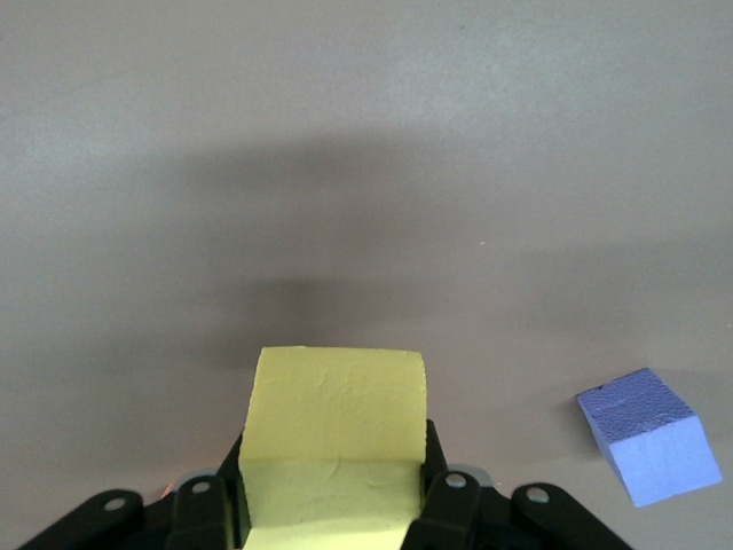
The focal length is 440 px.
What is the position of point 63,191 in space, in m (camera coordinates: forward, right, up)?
(0.321, -0.223, 0.062)

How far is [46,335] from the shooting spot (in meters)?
0.360

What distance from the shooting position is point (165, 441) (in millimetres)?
387

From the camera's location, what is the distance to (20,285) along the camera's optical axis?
1.140ft

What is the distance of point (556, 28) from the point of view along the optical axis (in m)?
0.268

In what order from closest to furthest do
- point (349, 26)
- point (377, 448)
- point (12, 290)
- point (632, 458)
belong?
point (377, 448), point (349, 26), point (632, 458), point (12, 290)

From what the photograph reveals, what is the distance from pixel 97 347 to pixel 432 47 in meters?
0.342

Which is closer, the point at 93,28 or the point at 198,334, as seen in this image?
the point at 93,28

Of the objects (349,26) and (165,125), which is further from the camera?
(165,125)

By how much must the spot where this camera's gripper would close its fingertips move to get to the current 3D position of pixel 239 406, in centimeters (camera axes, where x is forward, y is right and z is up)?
(20.6, -9.7, -4.9)

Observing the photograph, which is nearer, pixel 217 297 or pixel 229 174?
pixel 229 174

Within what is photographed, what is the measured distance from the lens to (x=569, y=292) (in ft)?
1.055

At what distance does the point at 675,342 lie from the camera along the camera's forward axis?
1.077ft

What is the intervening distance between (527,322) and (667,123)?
0.522ft

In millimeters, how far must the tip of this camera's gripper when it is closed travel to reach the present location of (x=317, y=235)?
181

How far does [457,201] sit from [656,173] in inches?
5.19

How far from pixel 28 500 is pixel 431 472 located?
1.574ft

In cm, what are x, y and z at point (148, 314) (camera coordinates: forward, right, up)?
(34.9, -17.4, -3.0)

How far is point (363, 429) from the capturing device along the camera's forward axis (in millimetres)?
127

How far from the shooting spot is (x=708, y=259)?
307 millimetres

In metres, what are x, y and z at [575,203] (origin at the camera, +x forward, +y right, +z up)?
(0.301, 0.141, 0.050)

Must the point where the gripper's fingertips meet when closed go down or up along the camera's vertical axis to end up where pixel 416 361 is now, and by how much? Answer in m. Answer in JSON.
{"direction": "up", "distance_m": 0.032}

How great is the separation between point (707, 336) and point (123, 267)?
1.450 ft

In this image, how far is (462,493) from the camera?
0.109 m

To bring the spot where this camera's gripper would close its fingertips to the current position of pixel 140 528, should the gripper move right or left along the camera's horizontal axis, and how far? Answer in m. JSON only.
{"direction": "left", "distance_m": 0.043}

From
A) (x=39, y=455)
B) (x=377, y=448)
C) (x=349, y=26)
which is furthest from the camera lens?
(x=39, y=455)

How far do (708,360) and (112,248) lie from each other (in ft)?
1.502
